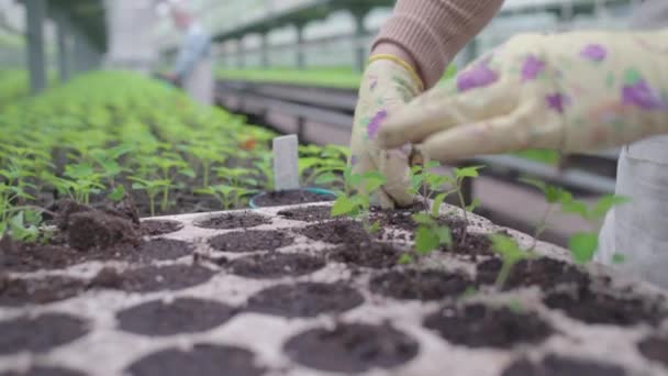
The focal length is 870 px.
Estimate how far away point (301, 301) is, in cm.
67.0
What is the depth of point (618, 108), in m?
0.629
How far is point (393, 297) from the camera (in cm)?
67.2
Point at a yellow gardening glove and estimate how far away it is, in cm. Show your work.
Location: (370, 118)
Opposite edges: (383, 207), (385, 55)
Size in the image = √((385 − 383)² + (207 − 55)²) = 152 px
Physical size ≈ 16.0 cm
Depth = focal length × physical size / size in the image = 870 × 16.0 / 152 = 91.6 cm
